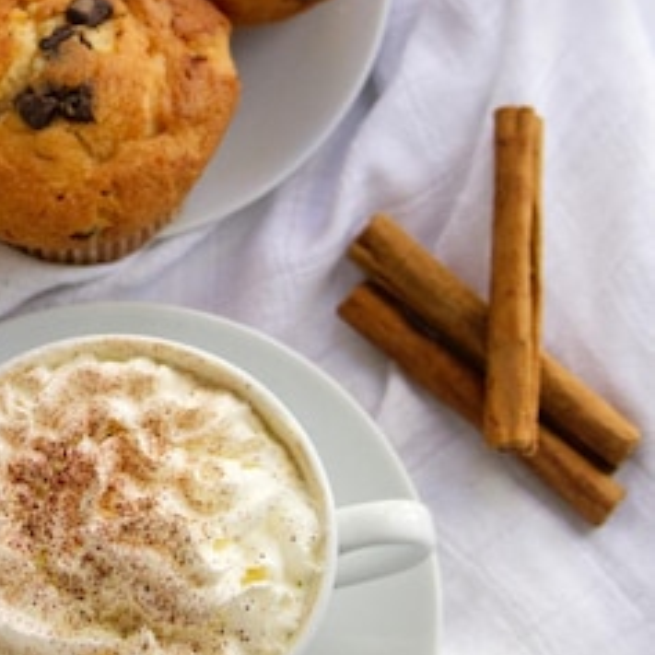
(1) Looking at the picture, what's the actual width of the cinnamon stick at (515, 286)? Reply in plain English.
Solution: The cinnamon stick at (515, 286) measures 0.5 inches across.
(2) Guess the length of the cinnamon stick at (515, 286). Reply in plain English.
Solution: The true length of the cinnamon stick at (515, 286), not its pixel size, is 3.2 inches.
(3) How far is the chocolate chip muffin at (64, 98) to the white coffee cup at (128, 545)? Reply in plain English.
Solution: The 3D distance between the chocolate chip muffin at (64, 98) and the white coffee cup at (128, 545) comes to 4.1 inches.
